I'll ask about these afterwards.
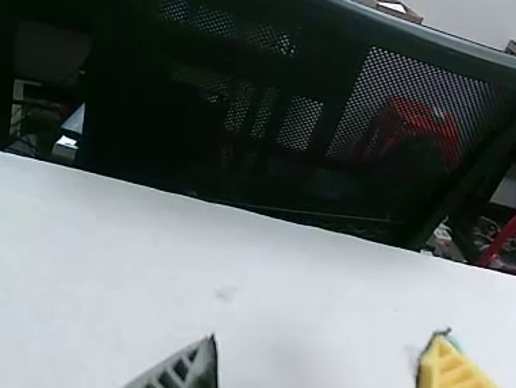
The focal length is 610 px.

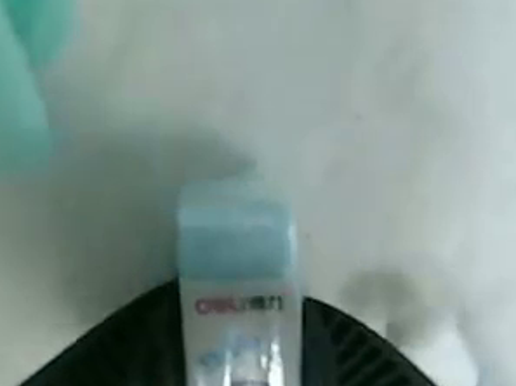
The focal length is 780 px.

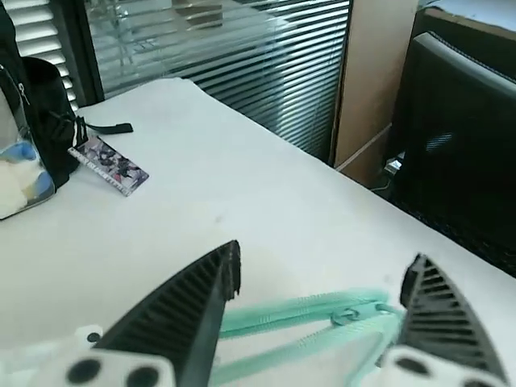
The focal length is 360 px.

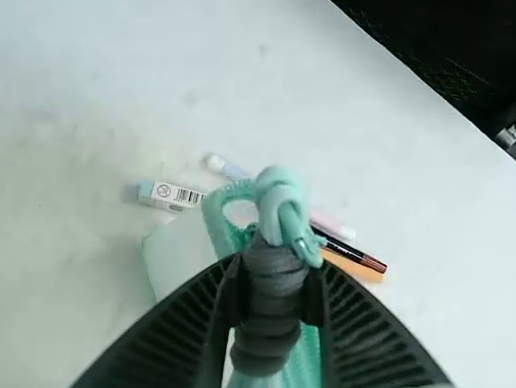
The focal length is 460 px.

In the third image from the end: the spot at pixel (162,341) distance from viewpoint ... 123mm.
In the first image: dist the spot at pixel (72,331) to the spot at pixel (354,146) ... 434mm.
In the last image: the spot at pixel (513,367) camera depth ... 405mm.
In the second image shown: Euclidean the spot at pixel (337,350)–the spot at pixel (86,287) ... 57mm.
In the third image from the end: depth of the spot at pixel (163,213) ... 149mm.
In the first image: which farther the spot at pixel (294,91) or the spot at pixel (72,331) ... The spot at pixel (294,91).
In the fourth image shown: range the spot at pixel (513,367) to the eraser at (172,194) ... 342mm.
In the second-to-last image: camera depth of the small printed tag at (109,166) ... 496mm.
